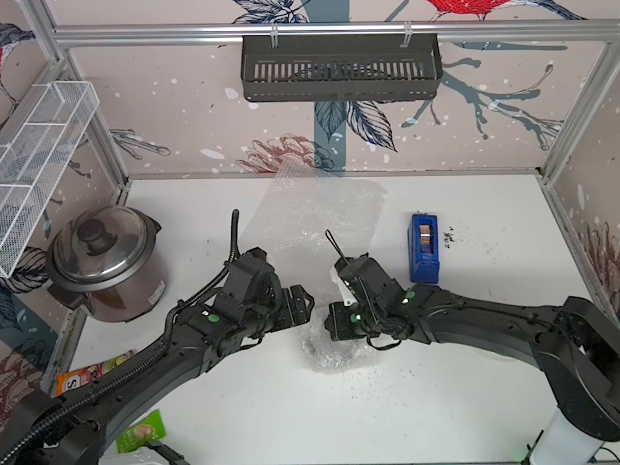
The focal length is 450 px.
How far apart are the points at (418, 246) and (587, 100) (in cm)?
53.8
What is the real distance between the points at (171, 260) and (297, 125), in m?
0.461
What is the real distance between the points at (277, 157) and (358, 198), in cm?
25.4
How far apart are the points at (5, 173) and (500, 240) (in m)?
1.057
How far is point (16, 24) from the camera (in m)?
0.872
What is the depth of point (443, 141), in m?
1.210
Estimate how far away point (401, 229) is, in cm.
111.7
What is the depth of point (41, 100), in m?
0.885
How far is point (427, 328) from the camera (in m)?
0.625
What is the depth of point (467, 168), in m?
1.283
